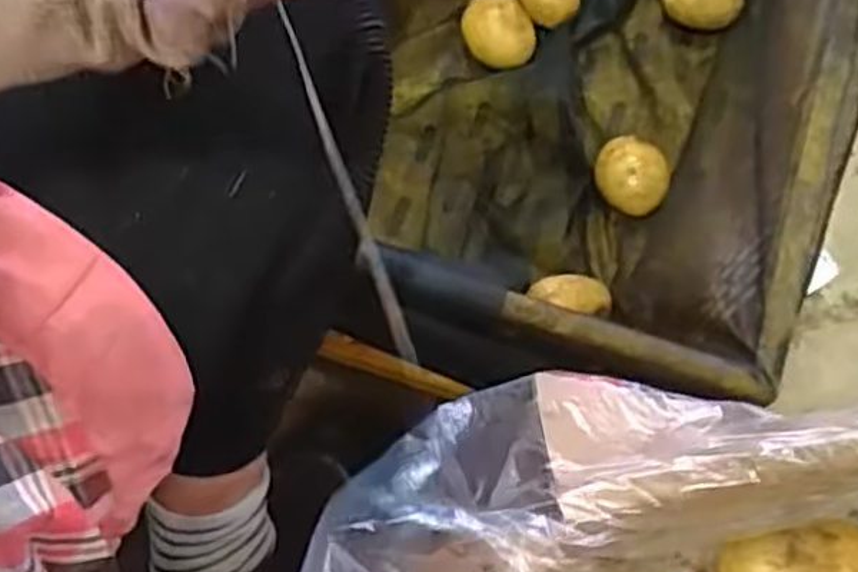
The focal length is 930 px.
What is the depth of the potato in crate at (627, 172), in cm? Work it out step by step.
Edge pixels: (633, 135), (633, 218)
Real size ≈ 7.0 cm
Apparent size = 218 - 135 = 83 px
Depth = focal length · real size / apparent size = 930 · 7.0 / 83 = 78.4 cm
